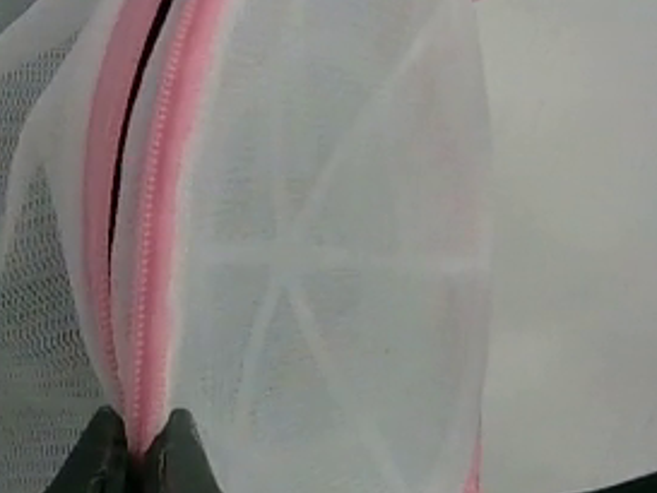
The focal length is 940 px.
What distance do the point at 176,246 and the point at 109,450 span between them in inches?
1.22

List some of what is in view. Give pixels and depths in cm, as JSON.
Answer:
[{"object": "zipper", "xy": [148, 145], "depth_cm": 12.9}]

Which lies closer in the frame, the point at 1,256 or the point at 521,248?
the point at 1,256

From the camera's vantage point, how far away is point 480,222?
245mm

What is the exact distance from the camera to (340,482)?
0.202m

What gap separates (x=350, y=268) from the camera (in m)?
0.209

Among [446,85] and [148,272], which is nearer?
[148,272]

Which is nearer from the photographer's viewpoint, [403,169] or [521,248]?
[403,169]

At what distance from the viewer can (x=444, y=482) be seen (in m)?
0.228

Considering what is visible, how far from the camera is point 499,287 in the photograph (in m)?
0.515

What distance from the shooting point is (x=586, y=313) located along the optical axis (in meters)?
0.605

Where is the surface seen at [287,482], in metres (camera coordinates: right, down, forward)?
(-0.009, 0.048, 0.191)

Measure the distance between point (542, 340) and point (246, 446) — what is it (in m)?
0.404

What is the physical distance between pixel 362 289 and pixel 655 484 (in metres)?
0.098

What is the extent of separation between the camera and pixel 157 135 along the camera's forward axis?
129 millimetres

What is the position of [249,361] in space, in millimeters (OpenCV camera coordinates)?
(-16, 23, 185)

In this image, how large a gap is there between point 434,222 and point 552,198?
13.49 inches

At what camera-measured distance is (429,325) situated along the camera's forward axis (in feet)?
0.758
